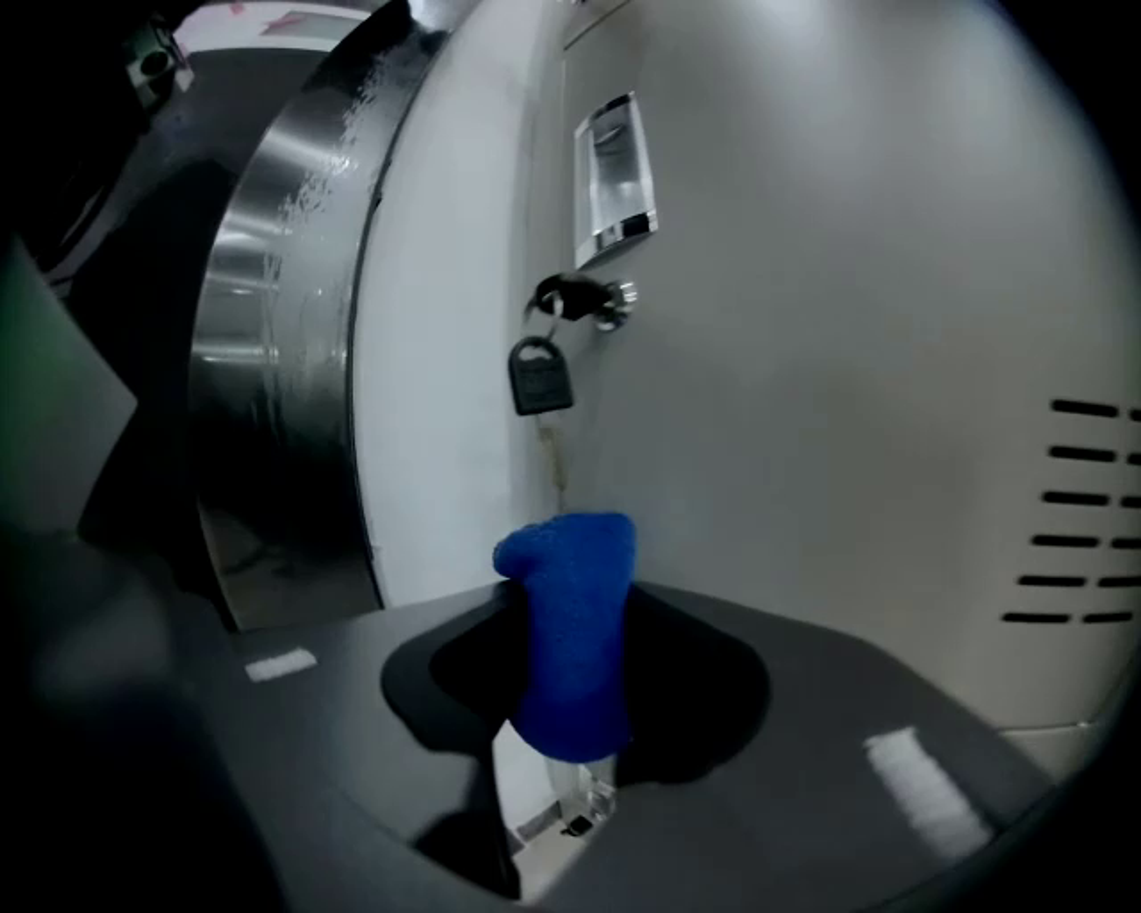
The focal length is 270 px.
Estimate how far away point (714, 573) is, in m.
0.080
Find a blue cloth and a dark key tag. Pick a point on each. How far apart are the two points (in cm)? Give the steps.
Blue cloth: at (567, 625), depth ≈ 7.3 cm
Dark key tag: at (539, 378), depth ≈ 8.3 cm
Difference in the image plane ≈ 7.6 cm
Depth difference = 8.3 − 7.3 = 1.0 cm
Distance = √(difference in the image plane² + depth difference²) = √(7.6² + 1.0²) = 7.7 cm
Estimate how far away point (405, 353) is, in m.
0.139
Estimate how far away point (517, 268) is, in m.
0.154
